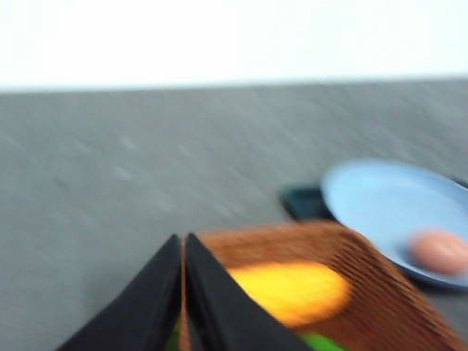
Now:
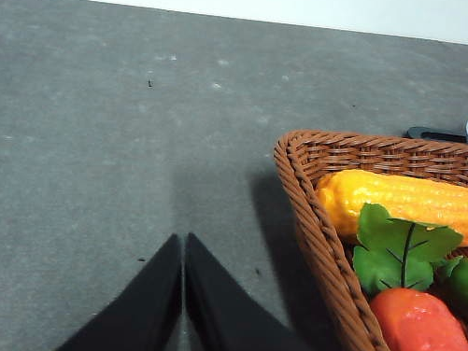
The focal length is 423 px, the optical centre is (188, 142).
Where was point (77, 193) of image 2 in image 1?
[0, 323]
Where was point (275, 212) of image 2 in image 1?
hidden
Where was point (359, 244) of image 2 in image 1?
hidden
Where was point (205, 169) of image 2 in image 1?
[114, 270]
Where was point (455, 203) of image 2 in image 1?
[297, 283]
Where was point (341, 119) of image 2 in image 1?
[231, 189]
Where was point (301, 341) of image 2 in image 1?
on the gripper
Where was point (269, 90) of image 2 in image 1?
[170, 168]
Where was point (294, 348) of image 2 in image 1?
on the gripper
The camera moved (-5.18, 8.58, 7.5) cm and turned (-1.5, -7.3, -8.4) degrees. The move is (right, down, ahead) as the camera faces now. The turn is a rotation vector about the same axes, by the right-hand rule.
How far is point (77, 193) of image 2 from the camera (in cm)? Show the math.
Match in image 1: (0, 323)
Lens distortion: small
Corrected for the turn = (0, 323) rotated by (1.5, 7.3, 8.4) degrees = (41, 278)
Shift in y = 278 - 193 = 85 px
Pixels from centre = 278 - 142 = 136 px
Depth = (focal length * move down - pixels from centre * move ahead) / shift = (423 * 8.58 - 136 * 7.5) / 85 = (3629.34 - 1020) / 85 = 2609.34 / 85 = 30.7 cm
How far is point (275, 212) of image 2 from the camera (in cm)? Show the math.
Match in image 1: hidden, so can't triangulate
Depth ~ 32.5 cm
